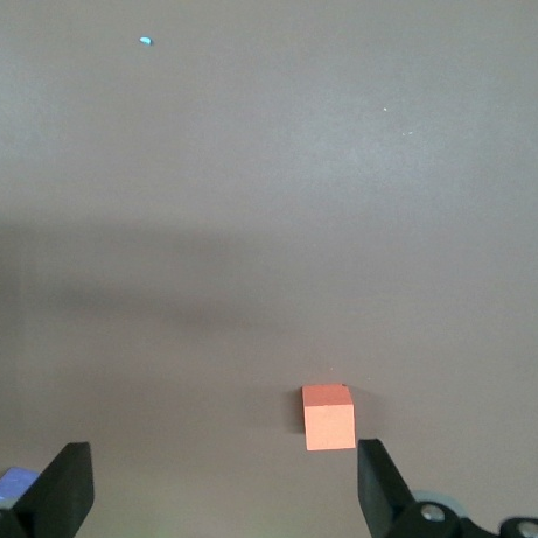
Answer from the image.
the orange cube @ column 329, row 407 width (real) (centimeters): 6.0
